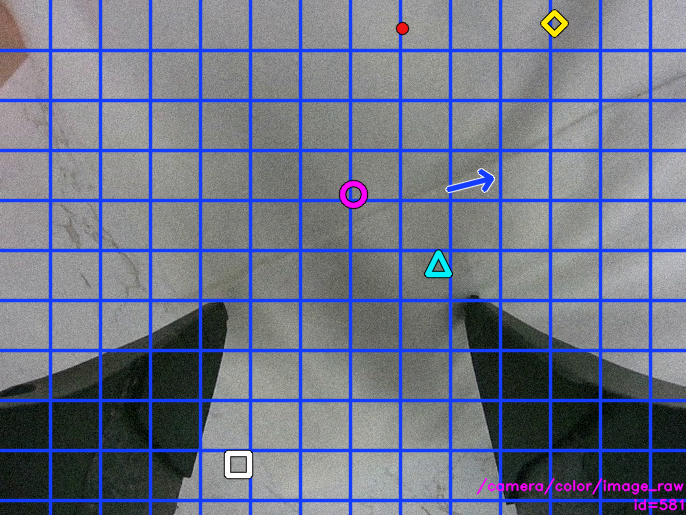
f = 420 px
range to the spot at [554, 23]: 117 millimetres
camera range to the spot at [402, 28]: 125 millimetres
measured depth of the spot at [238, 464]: 207 millimetres
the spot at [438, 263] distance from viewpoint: 149 millimetres
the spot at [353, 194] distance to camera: 146 millimetres
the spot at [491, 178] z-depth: 135 millimetres
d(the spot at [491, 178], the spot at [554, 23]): 46 millimetres
